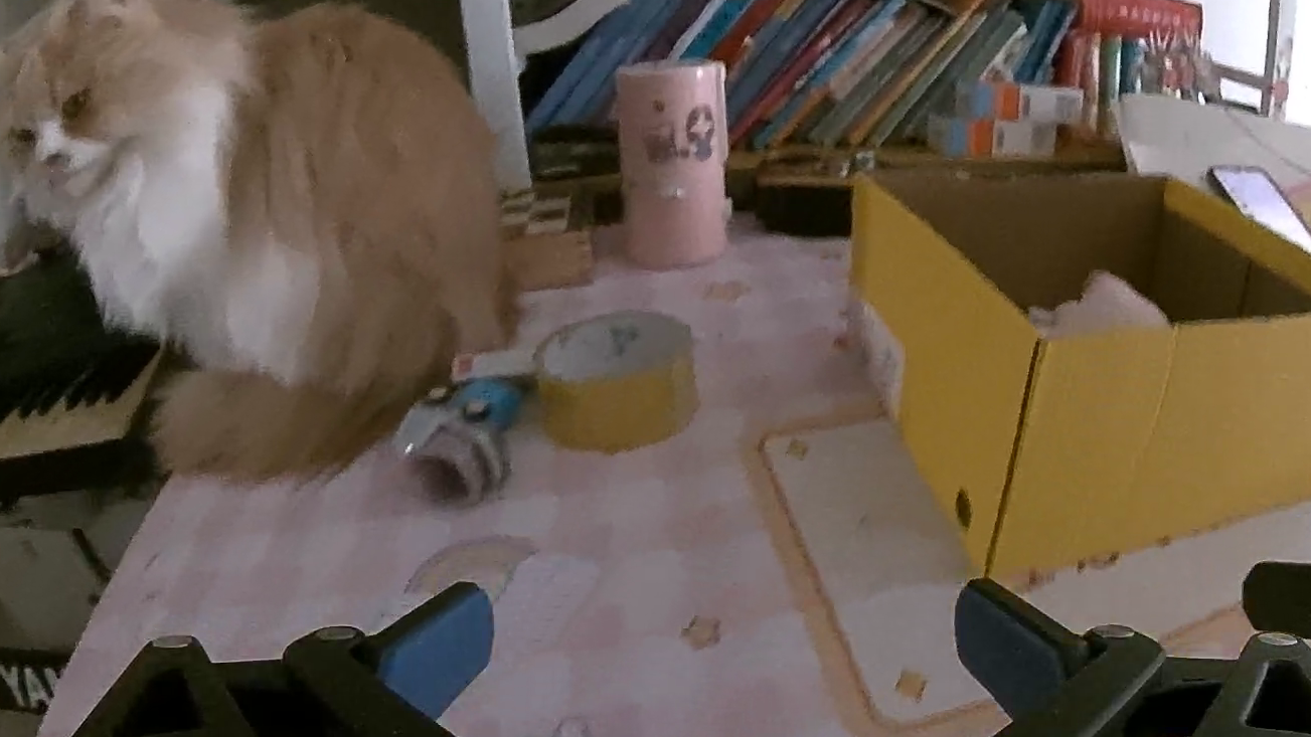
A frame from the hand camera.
grip width for the pink canister: 0.082 m.
the pink canister vs the fluffy cat nearer camera: The fluffy cat.
